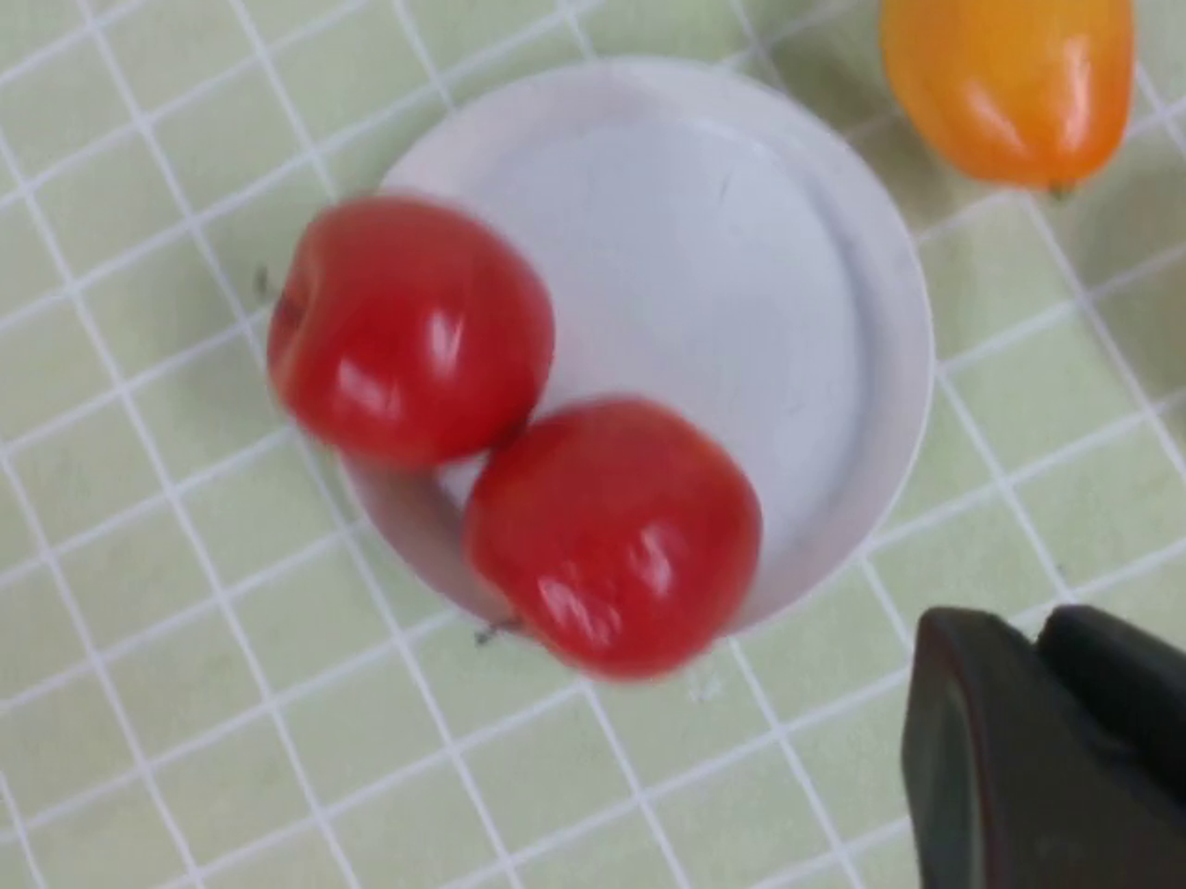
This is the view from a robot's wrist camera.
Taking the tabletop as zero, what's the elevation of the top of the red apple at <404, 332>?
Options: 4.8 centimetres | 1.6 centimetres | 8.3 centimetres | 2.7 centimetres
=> 8.3 centimetres
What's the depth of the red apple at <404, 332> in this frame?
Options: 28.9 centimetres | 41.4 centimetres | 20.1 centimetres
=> 28.9 centimetres
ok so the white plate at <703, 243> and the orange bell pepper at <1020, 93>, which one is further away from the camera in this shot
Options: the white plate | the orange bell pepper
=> the white plate
